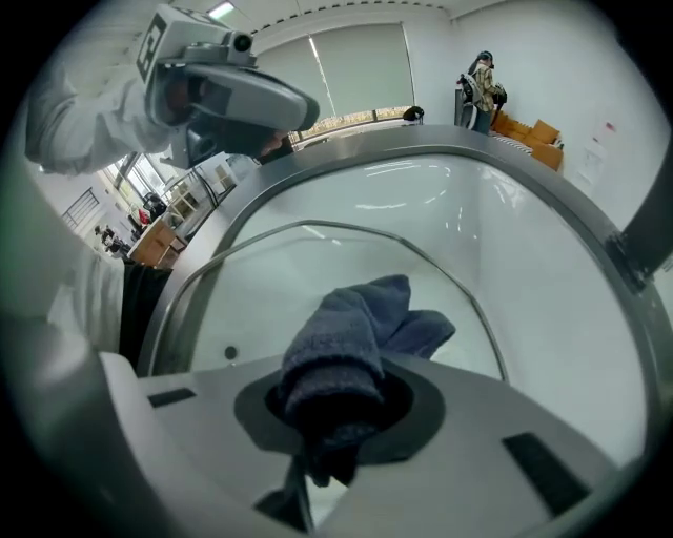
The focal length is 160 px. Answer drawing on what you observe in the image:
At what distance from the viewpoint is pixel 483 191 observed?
154 millimetres

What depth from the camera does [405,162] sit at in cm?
18.8

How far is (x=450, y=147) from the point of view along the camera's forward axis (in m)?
0.164

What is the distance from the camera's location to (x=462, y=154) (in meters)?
0.162
